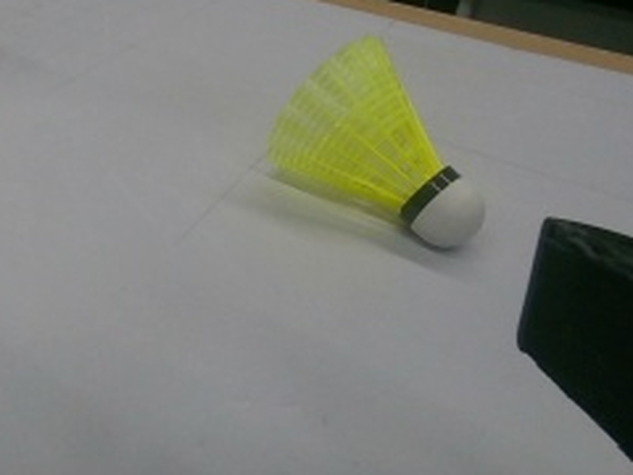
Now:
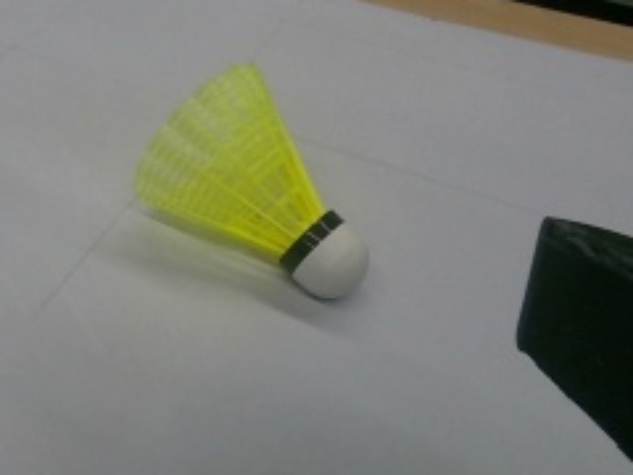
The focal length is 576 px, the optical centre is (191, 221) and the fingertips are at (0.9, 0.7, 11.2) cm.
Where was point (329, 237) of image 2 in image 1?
[448, 188]
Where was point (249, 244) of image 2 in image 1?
[371, 195]
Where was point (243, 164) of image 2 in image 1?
[376, 117]
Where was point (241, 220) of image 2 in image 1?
[367, 168]
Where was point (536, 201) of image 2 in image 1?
[625, 191]
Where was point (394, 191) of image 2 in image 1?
[492, 174]
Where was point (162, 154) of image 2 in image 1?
[303, 105]
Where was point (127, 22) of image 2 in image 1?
[232, 33]
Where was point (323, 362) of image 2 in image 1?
[444, 298]
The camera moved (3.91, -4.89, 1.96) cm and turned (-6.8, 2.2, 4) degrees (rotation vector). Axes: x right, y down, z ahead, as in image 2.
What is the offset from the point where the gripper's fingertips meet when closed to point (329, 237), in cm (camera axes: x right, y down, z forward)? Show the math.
Same point in image 1: (448, 188)
Lens distortion: small
With the camera's turn undone = (448, 188) rotated by (6.8, -2.2, -4) degrees = (420, 103)
Shift in y = 103 - 237 = -134 px
Pixels from centre = 103 - 221 = -118 px
Depth = (focal length × move down - pixels from centre × move ahead) / shift = (576 × (-4.89) - (-118) × 1.96) / (-134) = (-2816.64 - (-231.28)) / (-134) = -2585.36 / (-134) = 19.3 cm
Right of the camera = (x - centre x) × depth / focal length = (329 - 191) × 19.3 / 576 = 4.6 cm
Down from the camera = (y - centre y) × depth / focal length = (237 - 221) × 19.3 / 576 = 0.5 cm
From the fingertips = (right, down, depth) - fingertips = (4.6, 0.5, 19.3) - (0.9, 0.7, 11.2) = (3.7, -0.2, 8.1) cm
Is that point where the fingertips would close? no
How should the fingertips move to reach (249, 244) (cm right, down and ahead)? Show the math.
Same point in image 1: (371, 195)
Lens distortion: small
With the camera's turn undone = (371, 195) rotated by (6.8, -2.2, -4) degrees = (345, 115)
Shift in y = 115 - 244 = -129 px
Pixels from centre = 115 - 221 = -106 px
Depth = (focal length × move down - pixels from centre × move ahead) / shift = (576 × (-4.89) - (-106) × 1.96) / (-129) = (-2816.64 - (-207.76)) / (-129) = -2608.88 / (-129) = 20.2 cm
Right of the camera = (x - centre x) × depth / focal length = (249 - 191) × 20.2 / 576 = 2.0 cm
Down from the camera = (y - centre y) × depth / focal length = (244 - 221) × 20.2 / 576 = 0.8 cm
From the fingertips = (right, down, depth) - fingertips = (2.0, 0.8, 20.2) - (0.9, 0.7, 11.2) = (1.1, 0.1, 9.0) cm
Is that point where the fingertips would close? no
